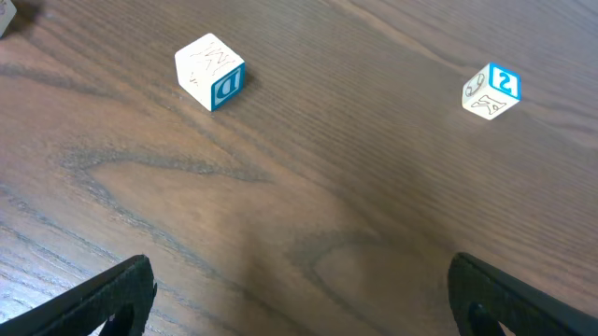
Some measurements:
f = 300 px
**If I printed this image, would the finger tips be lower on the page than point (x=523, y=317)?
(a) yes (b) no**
b

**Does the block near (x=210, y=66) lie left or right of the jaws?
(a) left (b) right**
a

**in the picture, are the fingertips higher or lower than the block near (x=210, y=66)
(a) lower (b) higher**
a

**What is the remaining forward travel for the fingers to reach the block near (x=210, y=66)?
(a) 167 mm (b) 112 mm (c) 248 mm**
b

